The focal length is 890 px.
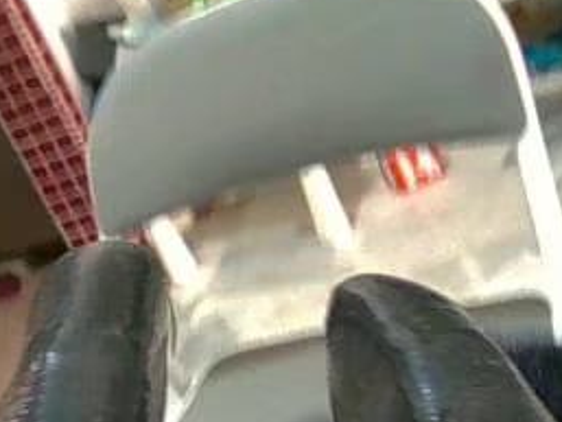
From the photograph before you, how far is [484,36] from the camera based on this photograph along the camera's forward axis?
29.61 inches

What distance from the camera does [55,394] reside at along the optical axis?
0.066 meters

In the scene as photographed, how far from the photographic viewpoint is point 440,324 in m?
0.083

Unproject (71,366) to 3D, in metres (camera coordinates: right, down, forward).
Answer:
(-0.017, 0.012, 0.069)

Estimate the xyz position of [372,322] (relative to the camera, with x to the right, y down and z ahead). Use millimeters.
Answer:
(9, 11, 87)

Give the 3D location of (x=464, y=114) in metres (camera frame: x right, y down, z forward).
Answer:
(0.154, -0.081, 0.774)

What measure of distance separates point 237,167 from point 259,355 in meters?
0.201

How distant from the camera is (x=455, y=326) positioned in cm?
8.4

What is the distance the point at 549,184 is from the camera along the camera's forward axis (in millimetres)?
752

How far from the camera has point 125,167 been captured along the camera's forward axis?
874 millimetres

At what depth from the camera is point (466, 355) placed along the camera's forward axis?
3.06 inches

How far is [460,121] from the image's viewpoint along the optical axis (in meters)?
0.780

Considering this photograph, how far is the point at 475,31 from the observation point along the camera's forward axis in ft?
2.477
